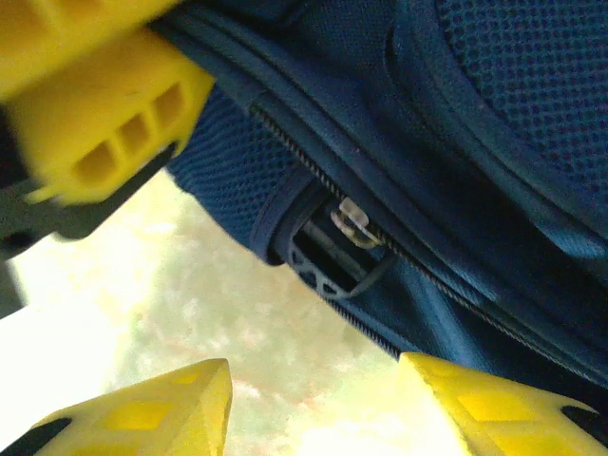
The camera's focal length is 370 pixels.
Input: Judging from the image, how far is the surface at (86, 294) from the surface at (203, 366), in centimeters? Leave out the unit.
Output: 24.3
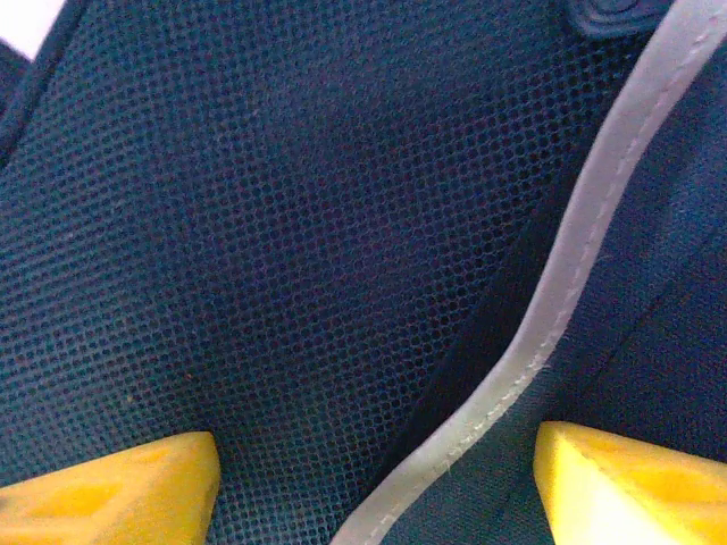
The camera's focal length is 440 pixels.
Input: Judging from the image, how far is the surface at (23, 299) from the surface at (398, 109), in centimeters? Leave out the unit.
Output: 8.7
